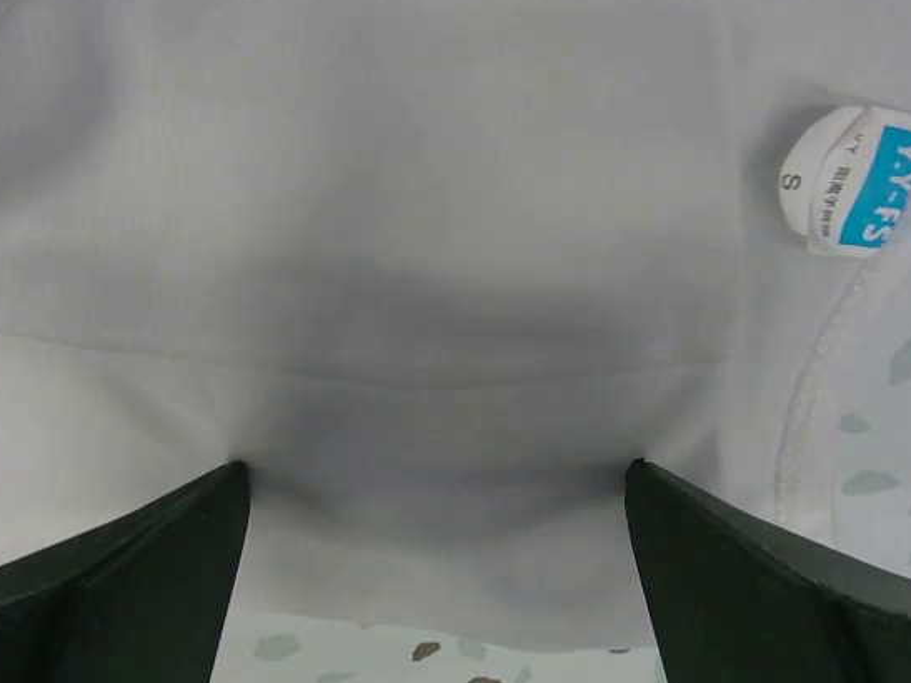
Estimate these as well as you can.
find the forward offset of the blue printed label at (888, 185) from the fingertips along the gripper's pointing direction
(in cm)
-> 2.5 cm.
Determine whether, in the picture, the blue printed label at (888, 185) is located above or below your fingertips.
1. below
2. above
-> 2. above
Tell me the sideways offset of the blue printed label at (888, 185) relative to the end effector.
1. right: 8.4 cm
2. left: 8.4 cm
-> 1. right: 8.4 cm
